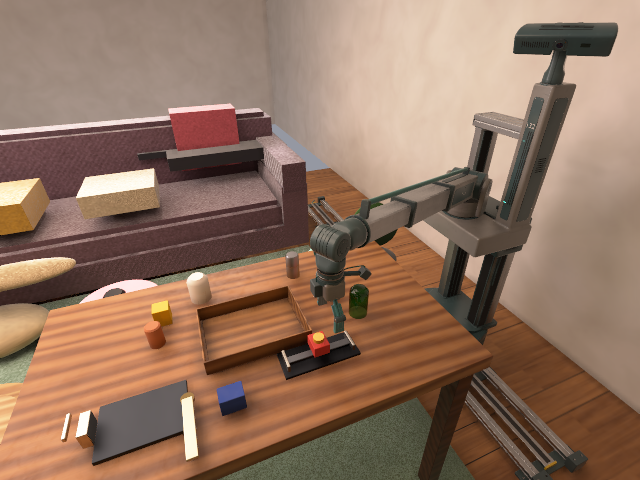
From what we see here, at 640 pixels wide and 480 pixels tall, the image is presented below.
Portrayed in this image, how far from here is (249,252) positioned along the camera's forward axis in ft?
8.883

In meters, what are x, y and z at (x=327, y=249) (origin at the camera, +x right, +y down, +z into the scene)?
(0.016, 0.020, 0.751)

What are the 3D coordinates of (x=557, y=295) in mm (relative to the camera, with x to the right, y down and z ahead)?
(1297, 303, 1905)

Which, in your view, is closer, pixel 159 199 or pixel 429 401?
pixel 429 401

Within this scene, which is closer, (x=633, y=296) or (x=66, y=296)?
(x=633, y=296)

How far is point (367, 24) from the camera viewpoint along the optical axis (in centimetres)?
306.5

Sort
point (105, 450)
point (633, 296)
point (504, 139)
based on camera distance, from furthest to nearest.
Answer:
point (504, 139) → point (633, 296) → point (105, 450)

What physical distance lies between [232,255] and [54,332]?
5.293 ft

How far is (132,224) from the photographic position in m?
2.354

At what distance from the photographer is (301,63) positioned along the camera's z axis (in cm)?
470.7

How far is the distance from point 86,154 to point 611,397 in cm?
362.6

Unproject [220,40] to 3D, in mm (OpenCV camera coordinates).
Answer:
(-1599, -3206, 5606)

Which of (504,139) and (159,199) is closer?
(504,139)

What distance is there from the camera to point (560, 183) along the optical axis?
5.784ft

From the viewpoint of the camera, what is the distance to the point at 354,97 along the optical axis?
11.639ft

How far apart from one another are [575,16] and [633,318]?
1.377 m

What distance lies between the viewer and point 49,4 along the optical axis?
4.675 metres

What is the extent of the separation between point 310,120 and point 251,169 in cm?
198.7

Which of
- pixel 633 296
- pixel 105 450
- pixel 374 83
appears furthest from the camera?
pixel 374 83

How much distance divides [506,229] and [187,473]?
133.3 centimetres

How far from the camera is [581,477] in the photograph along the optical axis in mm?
1413

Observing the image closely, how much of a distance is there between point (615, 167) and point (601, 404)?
1.123 meters

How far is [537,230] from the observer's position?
1.937 m
